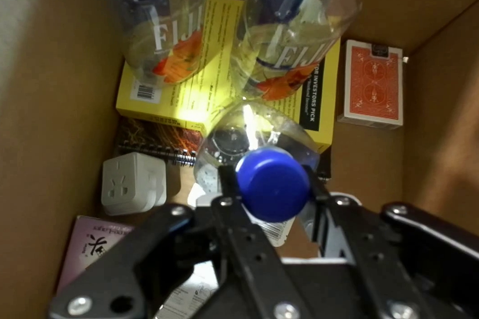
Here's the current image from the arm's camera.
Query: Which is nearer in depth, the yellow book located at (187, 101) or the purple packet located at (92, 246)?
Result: The purple packet.
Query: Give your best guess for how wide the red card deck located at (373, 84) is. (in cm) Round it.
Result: 6 centimeters.
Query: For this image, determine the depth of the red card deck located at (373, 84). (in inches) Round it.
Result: 14 inches.
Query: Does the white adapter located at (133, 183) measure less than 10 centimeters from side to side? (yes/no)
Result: Yes.
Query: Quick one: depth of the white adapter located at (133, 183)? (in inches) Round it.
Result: 11 inches.
